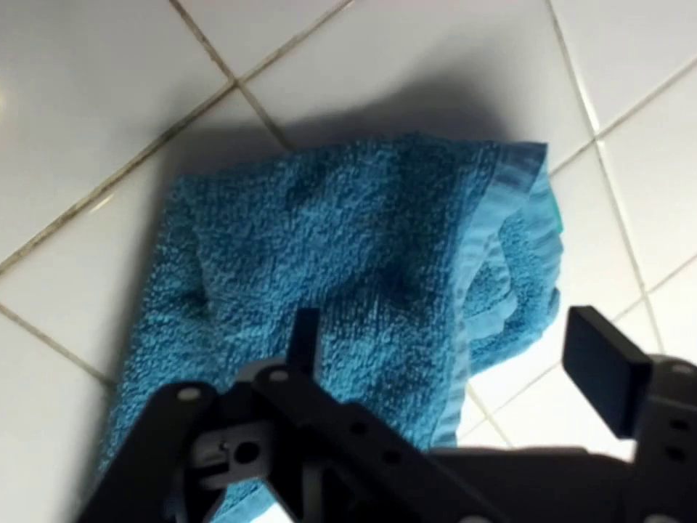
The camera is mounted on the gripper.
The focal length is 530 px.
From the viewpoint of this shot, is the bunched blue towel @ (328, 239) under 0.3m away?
Yes
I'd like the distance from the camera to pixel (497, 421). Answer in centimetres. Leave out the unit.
30.6
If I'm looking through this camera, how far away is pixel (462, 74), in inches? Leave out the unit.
7.9
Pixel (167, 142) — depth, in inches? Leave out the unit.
6.9
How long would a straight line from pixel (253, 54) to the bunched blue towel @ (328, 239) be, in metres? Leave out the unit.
0.065
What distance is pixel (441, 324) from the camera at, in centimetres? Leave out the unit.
18.4
